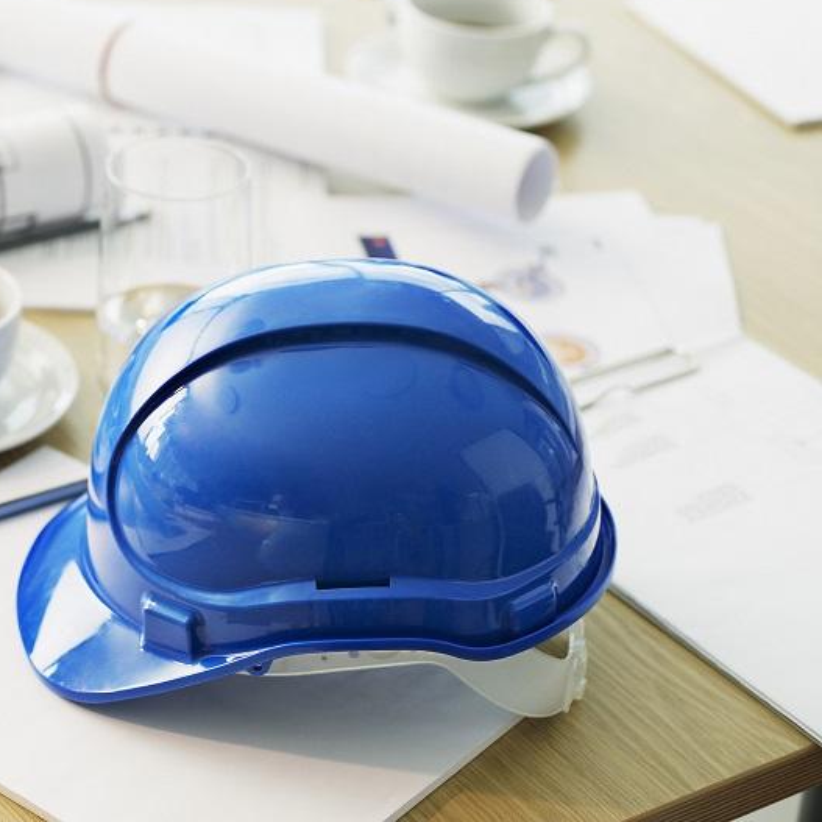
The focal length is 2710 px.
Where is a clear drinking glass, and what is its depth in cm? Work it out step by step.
Position in the image: (169, 233)
Endpoints: (103, 376), (212, 142)
Size in pixels = sqrt((212 - 103)**2 + (376 - 142)**2) = 258 px
True size ~ 13.7 cm
Distance from the camera = focal length * true size / size in pixels = 2710 * 13.7 / 258 = 143.9 cm
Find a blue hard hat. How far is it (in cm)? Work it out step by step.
Position in the image: (320, 490)
Endpoints: (21, 574), (577, 415)
Size in pixels = sqrt((577 - 21)**2 + (574 - 415)**2) = 578 px
True size ~ 24.8 cm
Distance from the camera = focal length * true size / size in pixels = 2710 * 24.8 / 578 = 116.3 cm
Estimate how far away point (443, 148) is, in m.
1.577
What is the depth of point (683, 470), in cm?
134.8
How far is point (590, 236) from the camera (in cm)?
157.0
